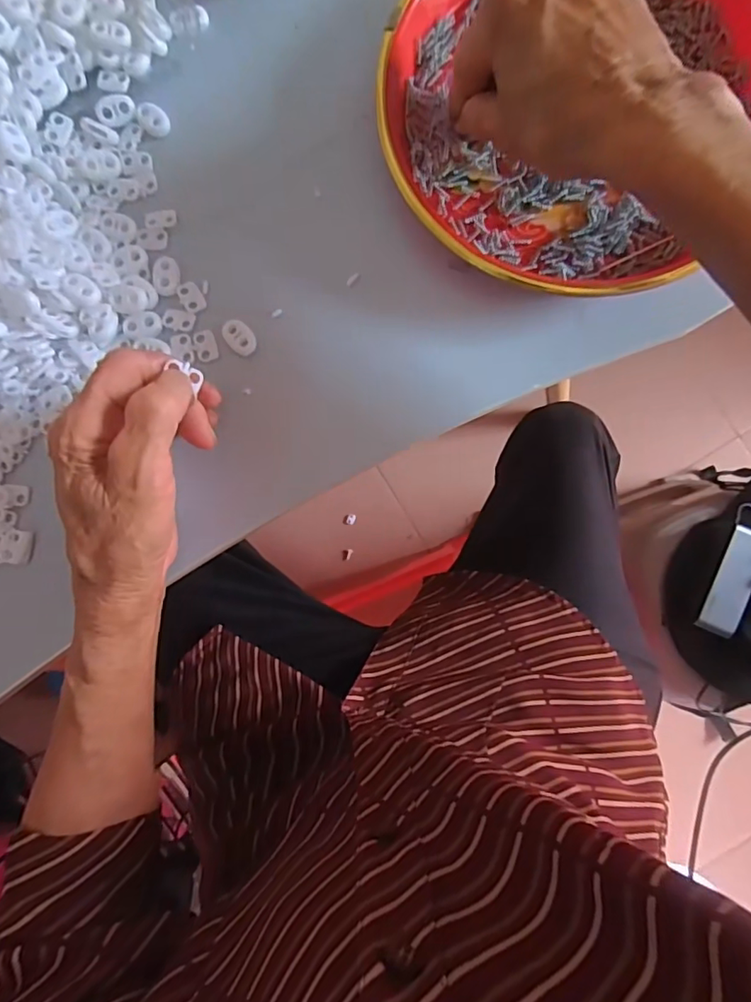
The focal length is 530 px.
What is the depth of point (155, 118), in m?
0.31
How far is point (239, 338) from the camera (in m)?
0.30
